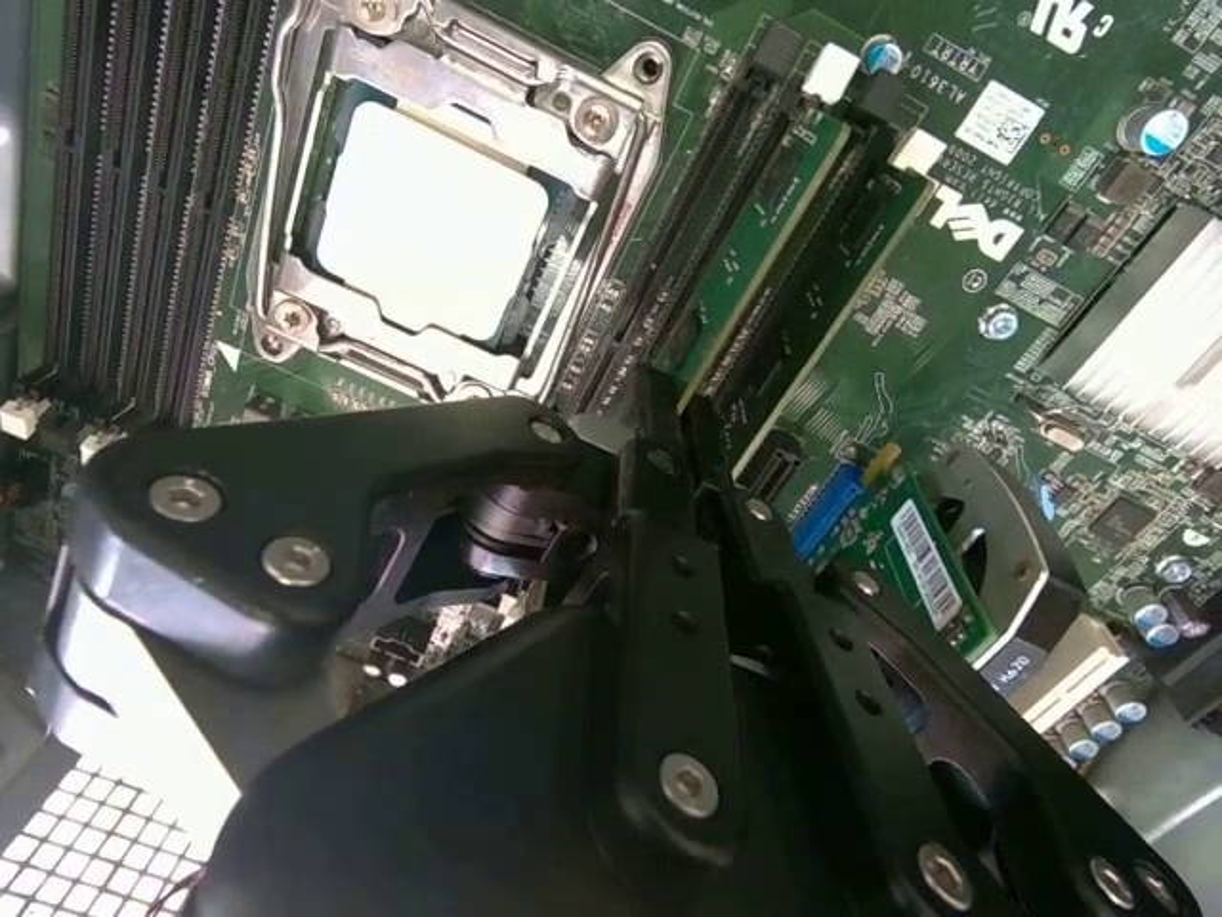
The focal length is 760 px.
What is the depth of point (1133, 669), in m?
0.21
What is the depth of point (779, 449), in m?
0.18
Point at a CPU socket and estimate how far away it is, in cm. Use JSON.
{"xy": [472, 170], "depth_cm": 15.4}
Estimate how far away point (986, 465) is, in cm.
14.6
